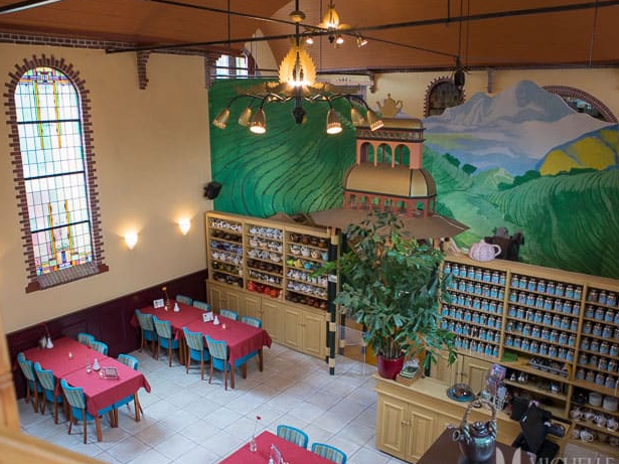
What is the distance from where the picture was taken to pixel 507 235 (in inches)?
323

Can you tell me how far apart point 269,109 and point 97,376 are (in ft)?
18.8

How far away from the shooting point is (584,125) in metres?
7.47

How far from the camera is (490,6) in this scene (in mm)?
10476

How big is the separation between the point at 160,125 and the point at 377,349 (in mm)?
6073

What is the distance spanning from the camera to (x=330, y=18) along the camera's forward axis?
8.16m

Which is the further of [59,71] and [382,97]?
[382,97]

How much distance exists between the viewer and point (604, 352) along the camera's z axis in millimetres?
7074

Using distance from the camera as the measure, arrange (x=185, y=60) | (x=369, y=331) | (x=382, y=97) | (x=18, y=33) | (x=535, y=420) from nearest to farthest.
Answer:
(x=535, y=420) → (x=369, y=331) → (x=18, y=33) → (x=185, y=60) → (x=382, y=97)

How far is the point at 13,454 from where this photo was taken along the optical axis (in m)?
0.93

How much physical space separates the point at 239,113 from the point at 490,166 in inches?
205

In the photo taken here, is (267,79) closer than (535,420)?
No

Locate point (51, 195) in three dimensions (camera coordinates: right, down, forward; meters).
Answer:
(-4.18, -0.59, 9.01)

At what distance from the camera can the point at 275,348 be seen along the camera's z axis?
35.0ft

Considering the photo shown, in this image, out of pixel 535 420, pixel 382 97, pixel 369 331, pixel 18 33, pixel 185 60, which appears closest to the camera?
pixel 535 420

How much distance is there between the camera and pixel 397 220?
696 cm

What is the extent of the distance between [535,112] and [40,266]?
802 cm

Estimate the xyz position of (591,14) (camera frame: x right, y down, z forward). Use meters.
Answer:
(5.10, -3.93, 10.05)

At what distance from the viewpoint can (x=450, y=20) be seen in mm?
4905

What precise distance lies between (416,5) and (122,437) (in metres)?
9.73

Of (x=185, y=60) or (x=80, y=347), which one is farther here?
(x=185, y=60)

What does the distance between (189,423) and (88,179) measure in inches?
171

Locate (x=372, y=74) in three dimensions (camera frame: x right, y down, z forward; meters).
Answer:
(1.72, -4.25, 15.05)
